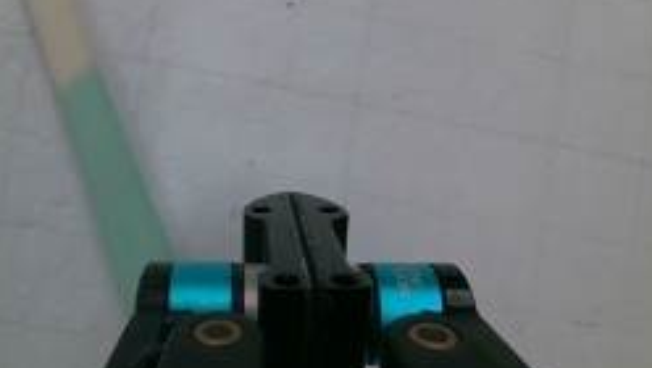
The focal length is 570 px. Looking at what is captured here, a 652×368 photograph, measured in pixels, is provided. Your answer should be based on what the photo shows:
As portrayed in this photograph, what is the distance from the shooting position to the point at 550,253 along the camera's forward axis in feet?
0.459

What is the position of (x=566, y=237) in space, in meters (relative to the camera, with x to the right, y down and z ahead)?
(0.055, 0.013, 0.141)

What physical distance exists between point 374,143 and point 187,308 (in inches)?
2.75

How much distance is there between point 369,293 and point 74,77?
0.251ft

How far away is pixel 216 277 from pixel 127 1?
2.87 inches

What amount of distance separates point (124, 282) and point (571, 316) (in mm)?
102

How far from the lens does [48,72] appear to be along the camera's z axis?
11.3 cm

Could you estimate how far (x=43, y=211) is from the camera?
110 millimetres

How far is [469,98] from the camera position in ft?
0.453

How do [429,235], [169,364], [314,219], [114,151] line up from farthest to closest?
[429,235] > [114,151] > [314,219] > [169,364]

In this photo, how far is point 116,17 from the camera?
11.8 centimetres

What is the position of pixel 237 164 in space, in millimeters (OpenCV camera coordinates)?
(-19, -4, 122)

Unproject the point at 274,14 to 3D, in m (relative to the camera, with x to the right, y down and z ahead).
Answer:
(-0.012, -0.037, 0.127)

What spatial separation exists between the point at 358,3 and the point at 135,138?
2.29 inches

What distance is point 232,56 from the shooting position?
124mm

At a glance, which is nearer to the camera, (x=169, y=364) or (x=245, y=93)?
(x=169, y=364)

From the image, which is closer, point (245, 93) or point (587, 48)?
point (245, 93)

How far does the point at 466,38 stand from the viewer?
139 millimetres

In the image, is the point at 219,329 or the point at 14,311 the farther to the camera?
the point at 14,311

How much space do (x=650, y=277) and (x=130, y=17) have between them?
0.134 meters

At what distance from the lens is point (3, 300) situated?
106 millimetres

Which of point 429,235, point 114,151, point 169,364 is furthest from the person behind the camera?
point 429,235

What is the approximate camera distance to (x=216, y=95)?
122mm
